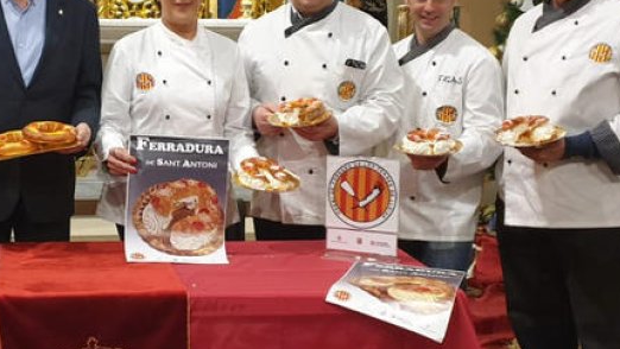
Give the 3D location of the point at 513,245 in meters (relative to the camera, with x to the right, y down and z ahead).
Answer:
(0.70, 0.25, 3.56)

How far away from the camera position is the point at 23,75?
297cm

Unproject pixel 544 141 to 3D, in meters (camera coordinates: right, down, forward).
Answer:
(0.69, -0.10, 3.06)

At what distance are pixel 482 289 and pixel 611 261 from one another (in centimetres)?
166

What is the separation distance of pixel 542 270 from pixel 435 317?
3.65 feet

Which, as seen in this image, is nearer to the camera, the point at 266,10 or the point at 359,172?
the point at 359,172

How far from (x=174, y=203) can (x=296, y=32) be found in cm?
76

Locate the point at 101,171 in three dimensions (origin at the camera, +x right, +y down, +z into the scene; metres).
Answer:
(-0.66, -0.01, 3.07)

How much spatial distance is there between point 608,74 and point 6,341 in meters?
2.01

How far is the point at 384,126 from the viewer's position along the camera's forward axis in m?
3.19

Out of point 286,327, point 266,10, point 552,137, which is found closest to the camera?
point 286,327

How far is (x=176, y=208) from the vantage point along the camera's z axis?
2.84 meters

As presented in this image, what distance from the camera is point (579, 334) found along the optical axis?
3441 millimetres

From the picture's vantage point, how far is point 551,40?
331 cm

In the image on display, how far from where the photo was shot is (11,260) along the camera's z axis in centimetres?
272

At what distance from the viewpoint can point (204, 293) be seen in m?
2.49

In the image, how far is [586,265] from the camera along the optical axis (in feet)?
11.0

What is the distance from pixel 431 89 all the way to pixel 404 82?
0.10 meters

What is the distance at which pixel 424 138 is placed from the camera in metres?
3.13

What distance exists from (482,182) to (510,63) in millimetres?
417

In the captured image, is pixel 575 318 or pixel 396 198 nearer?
pixel 396 198

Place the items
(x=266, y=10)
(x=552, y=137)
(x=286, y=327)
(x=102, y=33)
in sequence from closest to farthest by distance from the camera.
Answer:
1. (x=286, y=327)
2. (x=552, y=137)
3. (x=102, y=33)
4. (x=266, y=10)

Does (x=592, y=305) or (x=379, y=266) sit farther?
(x=592, y=305)
